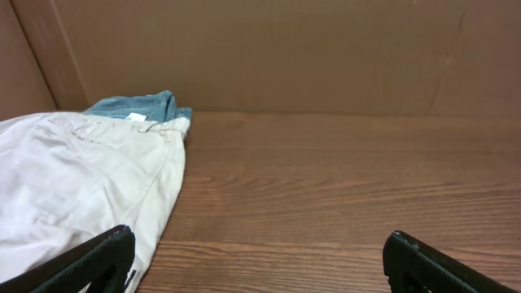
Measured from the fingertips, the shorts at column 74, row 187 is 0.335 m away.
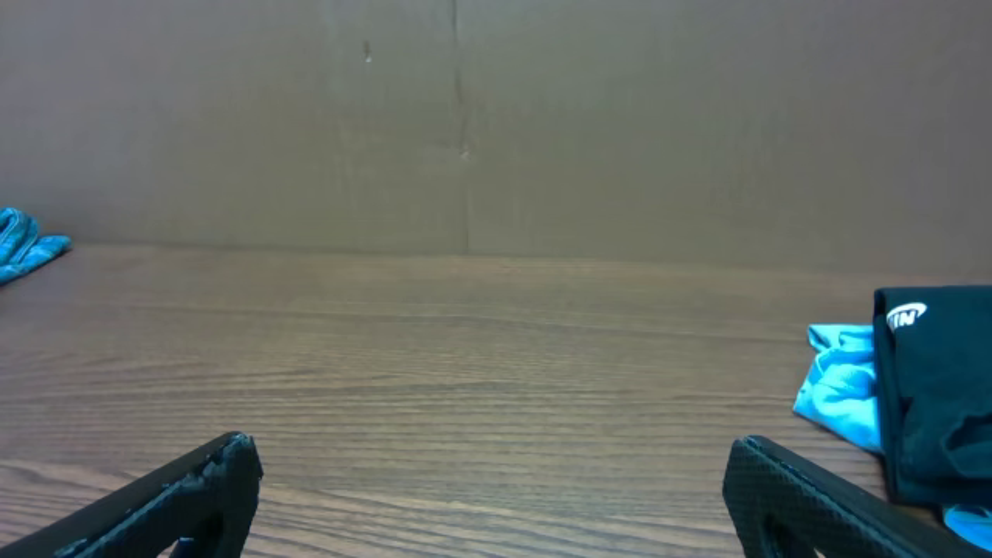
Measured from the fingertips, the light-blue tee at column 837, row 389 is 0.368 m away.
